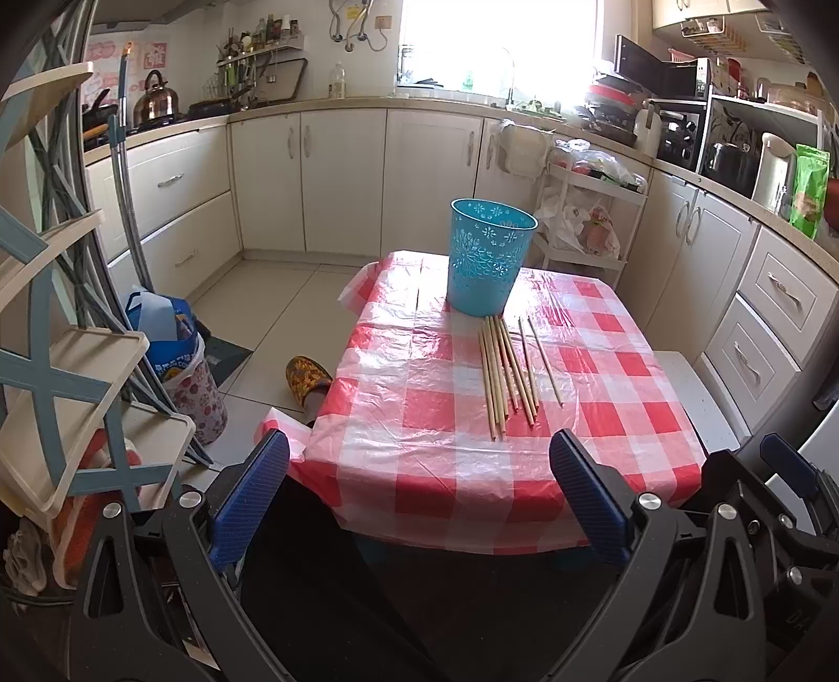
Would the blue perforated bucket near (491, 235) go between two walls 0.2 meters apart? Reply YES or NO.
YES
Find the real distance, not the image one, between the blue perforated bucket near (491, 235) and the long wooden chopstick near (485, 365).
0.173 meters
